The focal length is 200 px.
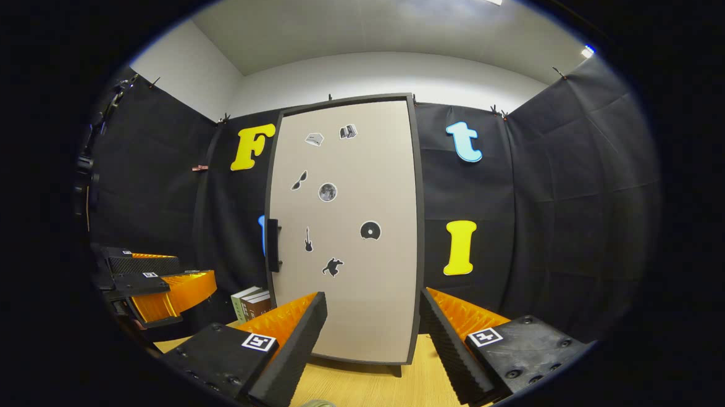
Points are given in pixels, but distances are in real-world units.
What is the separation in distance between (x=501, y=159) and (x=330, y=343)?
1248 mm

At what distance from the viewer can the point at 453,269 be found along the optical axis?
864 mm

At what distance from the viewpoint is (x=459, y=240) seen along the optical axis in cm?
88.3

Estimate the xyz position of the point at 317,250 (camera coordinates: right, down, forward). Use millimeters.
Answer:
(-102, 120, 429)

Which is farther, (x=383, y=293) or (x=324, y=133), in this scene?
(x=324, y=133)

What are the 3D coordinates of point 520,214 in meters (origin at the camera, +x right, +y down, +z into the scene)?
(0.812, 0.068, 0.779)

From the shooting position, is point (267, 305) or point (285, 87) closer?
point (267, 305)

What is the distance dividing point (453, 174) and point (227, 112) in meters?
1.548

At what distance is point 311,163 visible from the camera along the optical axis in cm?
46.3

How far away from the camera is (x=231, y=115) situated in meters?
1.040

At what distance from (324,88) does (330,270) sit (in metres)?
1.337

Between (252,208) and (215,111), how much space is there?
0.863 m

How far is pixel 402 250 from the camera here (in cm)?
39.3

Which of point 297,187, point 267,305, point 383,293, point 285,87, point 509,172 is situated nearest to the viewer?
point 383,293

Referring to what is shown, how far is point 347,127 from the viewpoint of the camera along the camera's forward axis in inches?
18.06

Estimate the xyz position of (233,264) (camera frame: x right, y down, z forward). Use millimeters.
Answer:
(-743, 401, 916)

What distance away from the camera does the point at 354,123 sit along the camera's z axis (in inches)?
17.98

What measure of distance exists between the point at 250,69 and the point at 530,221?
2.224m

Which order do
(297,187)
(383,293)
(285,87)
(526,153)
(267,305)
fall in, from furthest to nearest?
(285,87) → (526,153) → (267,305) → (297,187) → (383,293)

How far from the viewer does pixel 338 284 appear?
0.409 m

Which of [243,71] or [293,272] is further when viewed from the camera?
[243,71]

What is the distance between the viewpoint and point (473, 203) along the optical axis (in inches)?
35.57

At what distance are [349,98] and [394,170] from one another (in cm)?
27.0
